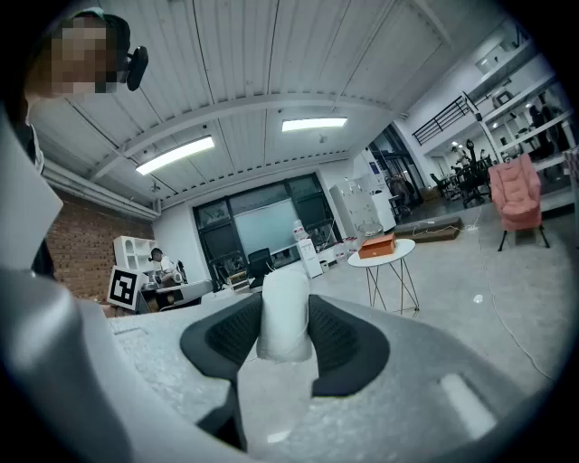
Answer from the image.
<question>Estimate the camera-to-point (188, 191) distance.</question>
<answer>2.94m.</answer>
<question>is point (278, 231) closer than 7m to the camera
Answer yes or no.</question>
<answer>Yes.</answer>
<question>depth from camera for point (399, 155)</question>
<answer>4.85m.</answer>
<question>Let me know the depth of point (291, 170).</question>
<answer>3.51m.</answer>
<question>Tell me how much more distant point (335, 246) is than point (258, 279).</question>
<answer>0.70m.</answer>
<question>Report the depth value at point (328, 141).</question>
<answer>3.06m.</answer>
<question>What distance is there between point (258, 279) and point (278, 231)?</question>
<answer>1.44m.</answer>
